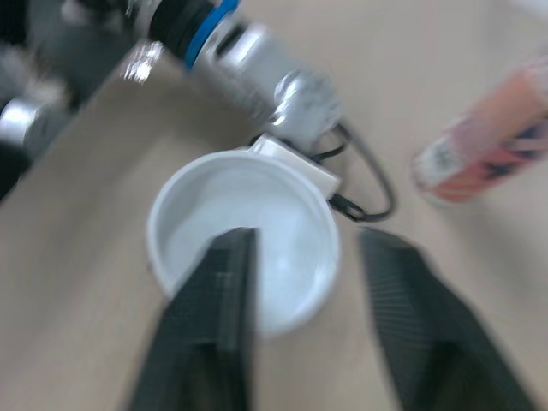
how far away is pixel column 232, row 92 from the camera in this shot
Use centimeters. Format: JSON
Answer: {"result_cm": 25.2}
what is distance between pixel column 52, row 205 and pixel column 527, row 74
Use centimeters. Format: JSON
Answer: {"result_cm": 34.9}
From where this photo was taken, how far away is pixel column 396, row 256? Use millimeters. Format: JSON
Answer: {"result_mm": 78}
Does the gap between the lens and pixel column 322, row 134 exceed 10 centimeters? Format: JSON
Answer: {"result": true}
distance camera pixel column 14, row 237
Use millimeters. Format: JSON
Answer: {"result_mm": 229}
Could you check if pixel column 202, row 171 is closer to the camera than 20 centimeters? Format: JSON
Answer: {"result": true}
